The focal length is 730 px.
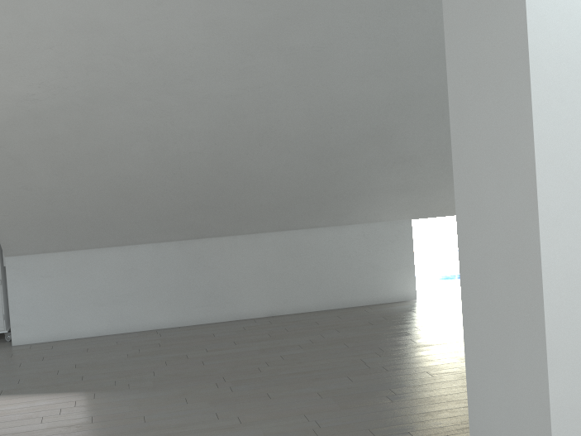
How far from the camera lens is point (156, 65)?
17.8 ft

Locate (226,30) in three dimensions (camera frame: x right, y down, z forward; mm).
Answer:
(-463, -1366, 5250)

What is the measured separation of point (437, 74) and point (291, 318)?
3.06 m

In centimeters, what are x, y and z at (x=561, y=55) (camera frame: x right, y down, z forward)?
(106, -64, 292)

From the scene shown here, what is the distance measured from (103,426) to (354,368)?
2.05 m

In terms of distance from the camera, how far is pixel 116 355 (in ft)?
22.3

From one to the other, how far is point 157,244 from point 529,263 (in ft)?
17.0

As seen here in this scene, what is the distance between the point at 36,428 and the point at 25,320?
2545 mm

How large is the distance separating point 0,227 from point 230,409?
308cm

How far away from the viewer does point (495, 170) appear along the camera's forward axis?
10.6ft

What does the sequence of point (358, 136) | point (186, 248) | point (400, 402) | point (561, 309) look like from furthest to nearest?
1. point (186, 248)
2. point (358, 136)
3. point (400, 402)
4. point (561, 309)

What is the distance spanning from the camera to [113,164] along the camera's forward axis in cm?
634

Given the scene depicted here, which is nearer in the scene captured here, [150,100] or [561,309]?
[561,309]

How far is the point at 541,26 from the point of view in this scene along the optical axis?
2890mm

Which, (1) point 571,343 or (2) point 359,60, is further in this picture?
(2) point 359,60

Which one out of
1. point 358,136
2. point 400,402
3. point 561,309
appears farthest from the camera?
point 358,136

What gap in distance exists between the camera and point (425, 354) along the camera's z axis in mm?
6282

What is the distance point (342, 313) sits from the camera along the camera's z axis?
7.96m

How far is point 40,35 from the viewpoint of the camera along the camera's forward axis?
492 centimetres

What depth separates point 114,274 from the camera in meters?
7.56

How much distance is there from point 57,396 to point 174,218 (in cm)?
222

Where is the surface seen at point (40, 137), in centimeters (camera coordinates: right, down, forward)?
(-204, -65, 583)

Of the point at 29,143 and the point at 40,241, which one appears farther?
the point at 40,241
